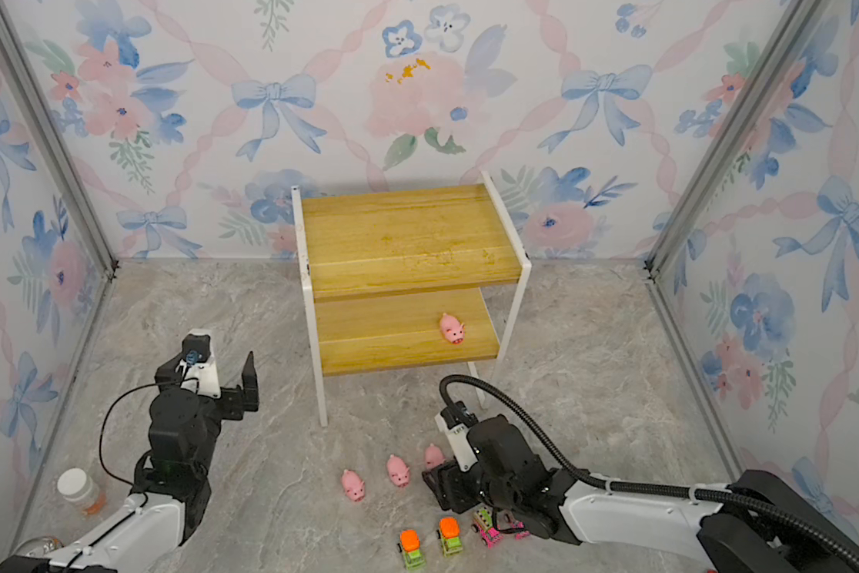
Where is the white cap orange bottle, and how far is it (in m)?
(75, 486), 0.835 m
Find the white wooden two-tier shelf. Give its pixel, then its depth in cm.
(412, 279), 74.9 cm
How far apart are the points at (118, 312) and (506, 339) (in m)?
0.761
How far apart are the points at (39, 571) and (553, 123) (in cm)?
98.8
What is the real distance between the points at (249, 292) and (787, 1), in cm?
100.0
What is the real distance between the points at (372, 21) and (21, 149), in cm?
61.5
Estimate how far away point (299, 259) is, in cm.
73.5
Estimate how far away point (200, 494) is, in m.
0.676
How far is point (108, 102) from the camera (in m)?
0.982
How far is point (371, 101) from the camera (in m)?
0.984
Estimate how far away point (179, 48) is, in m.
0.911
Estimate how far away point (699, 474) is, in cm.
93.2
